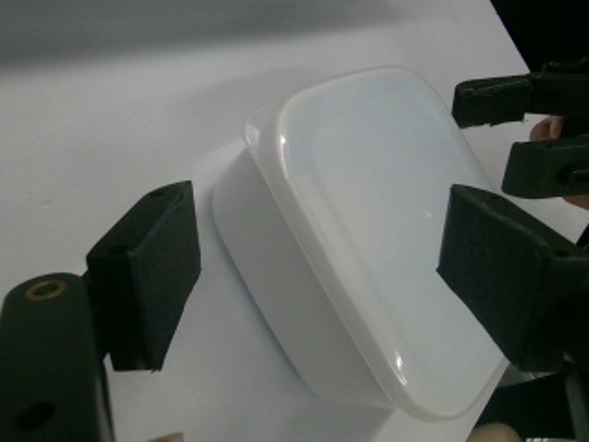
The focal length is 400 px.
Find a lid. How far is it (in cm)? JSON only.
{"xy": [363, 155], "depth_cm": 14.4}
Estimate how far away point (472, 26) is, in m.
0.42
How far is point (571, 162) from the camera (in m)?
0.16
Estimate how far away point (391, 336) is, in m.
0.12
